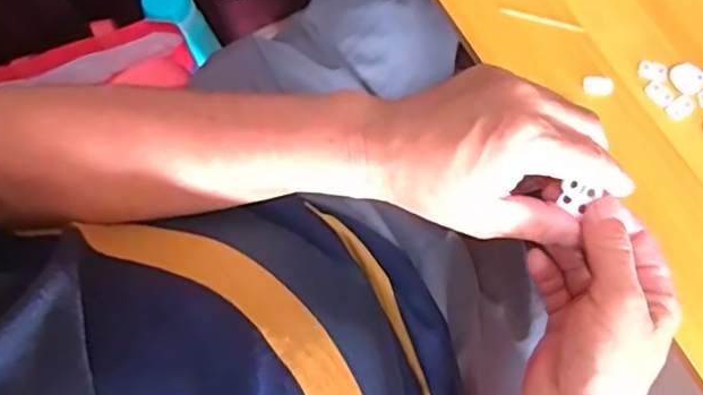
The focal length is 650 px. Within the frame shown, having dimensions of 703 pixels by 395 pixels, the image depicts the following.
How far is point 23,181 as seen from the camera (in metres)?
0.346

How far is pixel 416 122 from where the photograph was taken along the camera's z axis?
33.2 cm

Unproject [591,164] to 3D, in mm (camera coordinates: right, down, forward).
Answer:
(124, -17, 321)

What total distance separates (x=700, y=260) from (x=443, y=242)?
0.590 ft

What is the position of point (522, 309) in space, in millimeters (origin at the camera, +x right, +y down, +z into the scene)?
(125, 82, 459)

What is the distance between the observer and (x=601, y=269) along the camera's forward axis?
0.312 meters

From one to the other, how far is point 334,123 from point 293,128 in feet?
0.071

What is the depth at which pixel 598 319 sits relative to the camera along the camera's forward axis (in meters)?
0.300

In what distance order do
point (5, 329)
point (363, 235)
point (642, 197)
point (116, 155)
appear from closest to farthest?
point (5, 329) → point (116, 155) → point (642, 197) → point (363, 235)

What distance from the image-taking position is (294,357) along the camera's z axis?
0.313 metres

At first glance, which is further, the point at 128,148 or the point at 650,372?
the point at 128,148

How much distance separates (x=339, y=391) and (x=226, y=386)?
61 mm

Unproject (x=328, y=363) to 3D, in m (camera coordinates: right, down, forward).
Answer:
(-0.010, 0.083, 0.327)

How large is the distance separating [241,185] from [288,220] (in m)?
0.058

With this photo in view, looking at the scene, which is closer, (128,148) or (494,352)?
(128,148)

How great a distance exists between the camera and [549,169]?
317mm

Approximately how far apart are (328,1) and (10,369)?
0.424m

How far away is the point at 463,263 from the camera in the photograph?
479 mm

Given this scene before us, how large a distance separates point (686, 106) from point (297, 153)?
10.31 inches

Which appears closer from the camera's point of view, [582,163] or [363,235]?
[582,163]

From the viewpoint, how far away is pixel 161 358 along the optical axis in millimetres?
288

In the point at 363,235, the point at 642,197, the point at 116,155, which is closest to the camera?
the point at 116,155

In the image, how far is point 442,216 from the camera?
13.26 inches
